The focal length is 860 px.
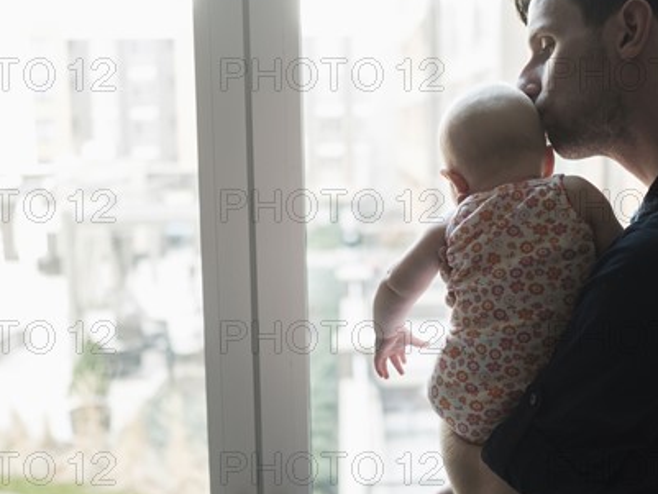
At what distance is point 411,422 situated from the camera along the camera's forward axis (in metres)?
1.51

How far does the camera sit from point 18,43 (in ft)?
4.68

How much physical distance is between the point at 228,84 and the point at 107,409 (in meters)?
0.59

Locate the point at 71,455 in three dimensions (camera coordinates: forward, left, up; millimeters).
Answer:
(1499, 439, -356)

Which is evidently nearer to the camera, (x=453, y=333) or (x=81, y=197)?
(x=453, y=333)

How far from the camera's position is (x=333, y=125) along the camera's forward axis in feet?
4.71

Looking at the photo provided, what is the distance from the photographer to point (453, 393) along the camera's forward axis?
3.63ft

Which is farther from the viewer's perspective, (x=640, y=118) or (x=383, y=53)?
(x=383, y=53)

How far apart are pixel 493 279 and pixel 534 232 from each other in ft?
0.26

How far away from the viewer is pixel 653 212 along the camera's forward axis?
1.04m

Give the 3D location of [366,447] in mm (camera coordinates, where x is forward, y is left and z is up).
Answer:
(1517, -67, -353)

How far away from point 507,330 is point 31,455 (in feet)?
2.90

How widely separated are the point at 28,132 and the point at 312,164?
47cm

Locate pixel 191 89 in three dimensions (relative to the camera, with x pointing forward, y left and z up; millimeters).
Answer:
(1428, 225, 258)

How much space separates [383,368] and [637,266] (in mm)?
458

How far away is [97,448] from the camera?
150 cm

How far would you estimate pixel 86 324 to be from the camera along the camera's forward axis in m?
1.48

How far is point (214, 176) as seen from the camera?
1417mm

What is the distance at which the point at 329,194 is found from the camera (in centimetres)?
144

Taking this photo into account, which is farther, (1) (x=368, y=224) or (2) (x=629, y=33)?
(1) (x=368, y=224)

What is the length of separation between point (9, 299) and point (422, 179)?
0.72 meters
